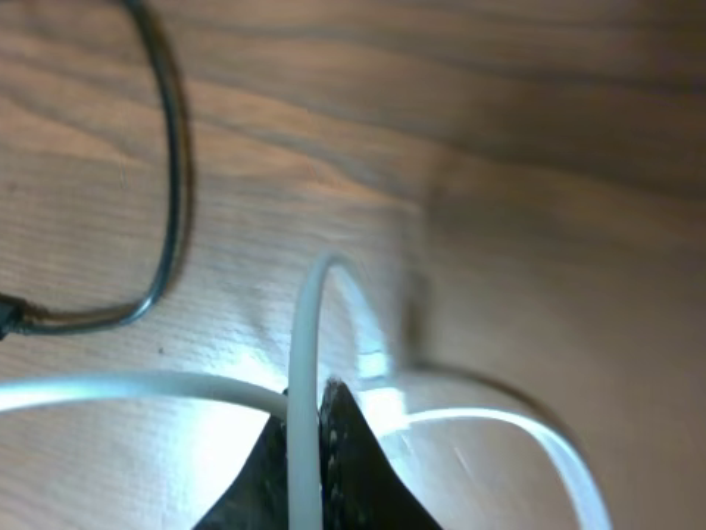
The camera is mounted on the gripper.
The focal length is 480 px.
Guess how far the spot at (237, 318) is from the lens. Depth: 176 mm.
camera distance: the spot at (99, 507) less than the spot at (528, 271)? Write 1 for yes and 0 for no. 0
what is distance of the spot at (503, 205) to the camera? It's 161 mm away.
